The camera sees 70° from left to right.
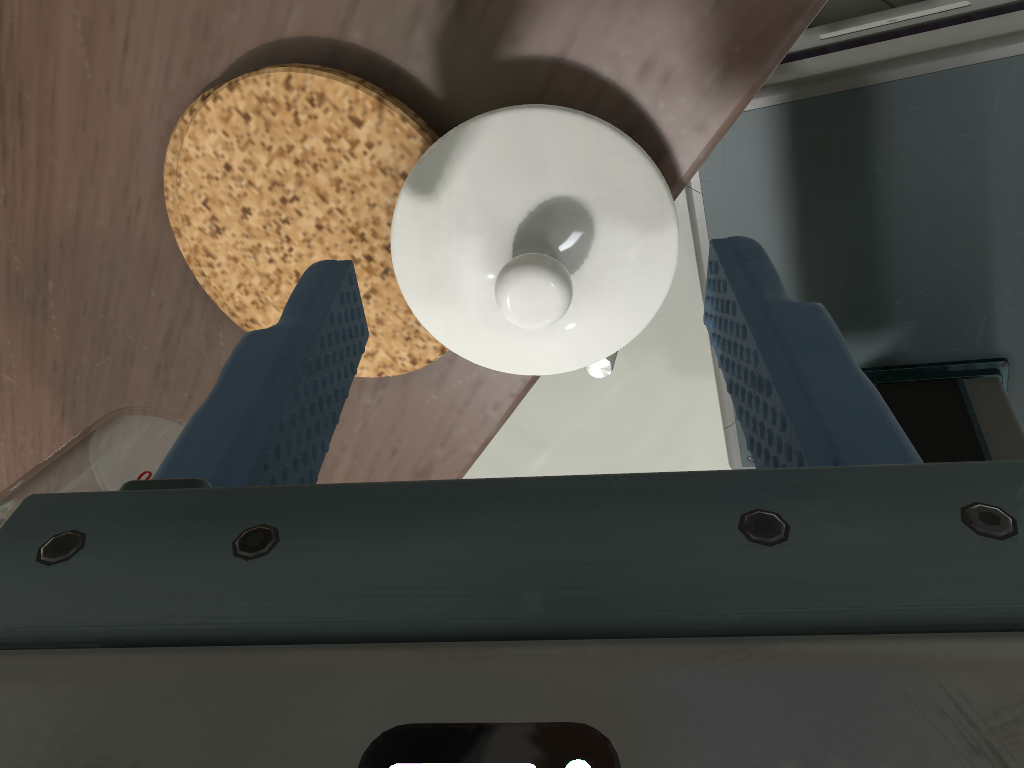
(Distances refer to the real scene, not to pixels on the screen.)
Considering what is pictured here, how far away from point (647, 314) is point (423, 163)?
0.074 metres

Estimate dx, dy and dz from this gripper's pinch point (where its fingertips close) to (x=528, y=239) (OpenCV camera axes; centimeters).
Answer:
(0.0, -1.6, 2.4)

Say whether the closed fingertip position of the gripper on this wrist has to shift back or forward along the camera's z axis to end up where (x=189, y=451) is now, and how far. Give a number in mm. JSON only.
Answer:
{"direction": "back", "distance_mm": 55}

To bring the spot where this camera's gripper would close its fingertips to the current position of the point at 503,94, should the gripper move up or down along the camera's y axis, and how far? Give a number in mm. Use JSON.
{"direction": "up", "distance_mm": 55}

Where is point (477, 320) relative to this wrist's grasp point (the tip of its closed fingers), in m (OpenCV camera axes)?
(-0.014, 0.003, 0.041)

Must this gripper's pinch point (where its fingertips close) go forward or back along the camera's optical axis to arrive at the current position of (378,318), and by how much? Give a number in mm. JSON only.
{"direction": "forward", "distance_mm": 70}

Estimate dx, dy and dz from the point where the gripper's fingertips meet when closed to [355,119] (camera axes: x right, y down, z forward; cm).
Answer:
(-4.6, -4.9, 3.3)

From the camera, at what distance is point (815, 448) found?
9.8cm

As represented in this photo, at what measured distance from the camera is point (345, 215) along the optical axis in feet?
0.700

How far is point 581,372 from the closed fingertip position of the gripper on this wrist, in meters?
1.096

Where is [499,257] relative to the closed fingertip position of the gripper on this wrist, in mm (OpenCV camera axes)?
(-7, -12, 27)

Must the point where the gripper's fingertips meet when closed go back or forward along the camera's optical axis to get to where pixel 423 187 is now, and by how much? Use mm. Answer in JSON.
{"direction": "forward", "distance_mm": 24}

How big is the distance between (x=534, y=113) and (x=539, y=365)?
0.071 meters

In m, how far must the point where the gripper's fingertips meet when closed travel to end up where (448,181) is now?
0.042

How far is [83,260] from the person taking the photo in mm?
269

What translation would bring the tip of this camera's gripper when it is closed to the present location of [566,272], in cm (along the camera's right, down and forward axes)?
(0.9, -0.6, 1.4)

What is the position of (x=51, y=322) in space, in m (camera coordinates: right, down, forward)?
(-0.185, -0.025, 0.293)

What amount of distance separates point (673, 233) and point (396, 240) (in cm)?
7.4

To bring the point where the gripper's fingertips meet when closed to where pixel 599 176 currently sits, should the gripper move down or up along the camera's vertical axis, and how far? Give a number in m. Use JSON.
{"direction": "up", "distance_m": 0.030}

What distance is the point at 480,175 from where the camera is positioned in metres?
0.182
